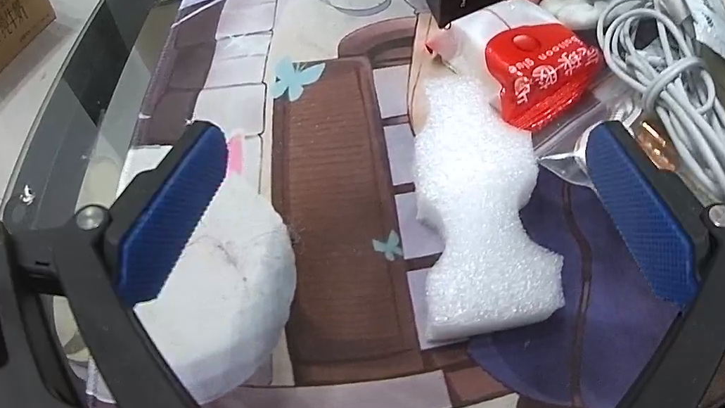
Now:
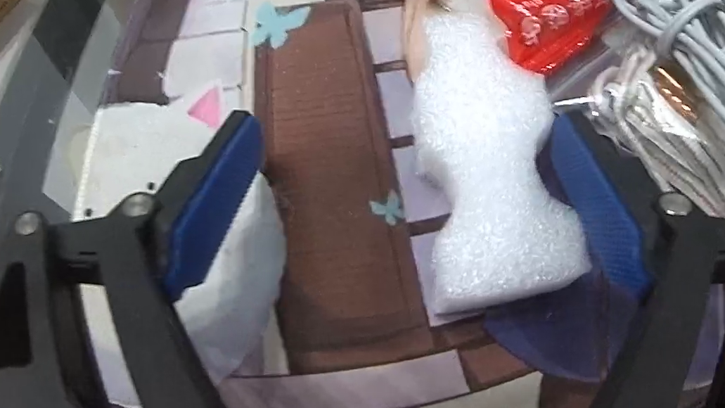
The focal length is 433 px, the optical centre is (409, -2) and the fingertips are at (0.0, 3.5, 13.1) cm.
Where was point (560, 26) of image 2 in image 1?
[549, 86]
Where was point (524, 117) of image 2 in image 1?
[510, 170]
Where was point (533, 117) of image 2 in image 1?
[518, 170]
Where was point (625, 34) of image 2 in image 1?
[616, 88]
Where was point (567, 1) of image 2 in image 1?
[557, 61]
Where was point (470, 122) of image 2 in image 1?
[461, 175]
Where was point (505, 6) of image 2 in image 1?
[500, 67]
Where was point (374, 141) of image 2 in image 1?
[379, 187]
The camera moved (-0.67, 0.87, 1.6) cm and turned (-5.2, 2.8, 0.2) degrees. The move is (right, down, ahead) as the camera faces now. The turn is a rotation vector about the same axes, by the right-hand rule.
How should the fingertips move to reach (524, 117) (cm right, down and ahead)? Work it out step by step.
In image 1: (510, 170)
Lens distortion: large, but it mostly cancels out here
Corrected for the turn = (510, 170) rotated by (5.2, -2.8, -0.2) degrees = (486, 124)
Parallax in x = 486 - 524 = -38 px
Pixels from centre = 486 - 409 = 77 px
Depth = (focal length × move right - pixels from centre × move ahead) / parallax = (433 × (-0.67) - 77 × 1.6) / (-38) = (-290.11 - 123.2) / (-38) = -413.31 / (-38) = 10.9 cm
Right of the camera ≈ 3.1 cm
Down from the camera ≈ 3.1 cm
From the fingertips = (right, down, depth) - fingertips = (3.1, 3.1, 10.9) - (0.0, 3.5, 13.1) = (3.1, -0.4, -2.2) cm
Is that point where the fingertips would close? maybe
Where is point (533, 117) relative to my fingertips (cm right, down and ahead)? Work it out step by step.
In image 1: (518, 170)
Lens distortion: large, but it mostly cancels out here
Corrected for the turn = (518, 170) rotated by (5.2, -2.8, -0.2) degrees = (493, 124)
Parallax in x = 493 - 533 = -40 px
Pixels from centre = 493 - 409 = 84 px
Depth = (focal length × move right - pixels from centre × move ahead) / parallax = (433 × (-0.67) - 84 × 1.6) / (-40) = (-290.11 - 134.4) / (-40) = -424.51 / (-40) = 10.6 cm
Right of the camera ≈ 3.2 cm
Down from the camera ≈ 3.1 cm
From the fingertips = (right, down, depth) - fingertips = (3.2, 3.1, 10.6) - (0.0, 3.5, 13.1) = (3.2, -0.4, -2.5) cm
Is that point where the fingertips would close? maybe
